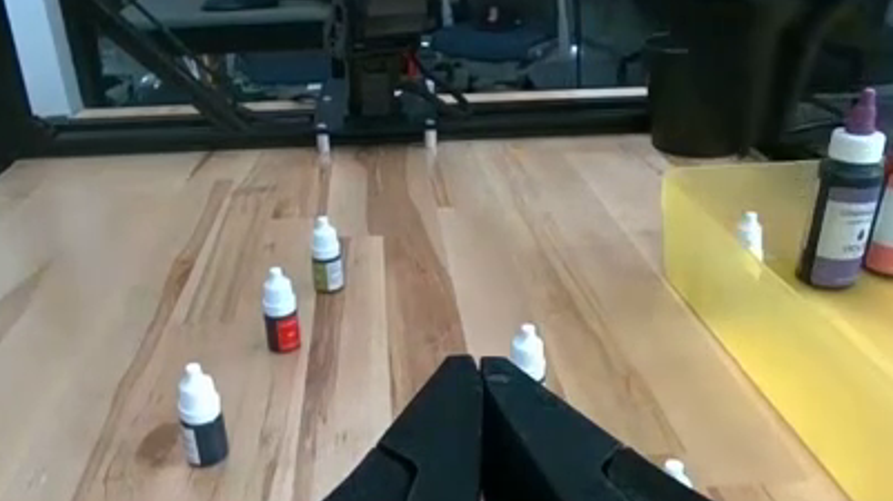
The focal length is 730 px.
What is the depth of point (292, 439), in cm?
34.1
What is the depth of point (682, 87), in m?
0.665
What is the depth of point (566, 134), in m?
0.744
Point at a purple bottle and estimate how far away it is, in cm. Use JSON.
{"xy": [851, 170], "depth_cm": 41.8}
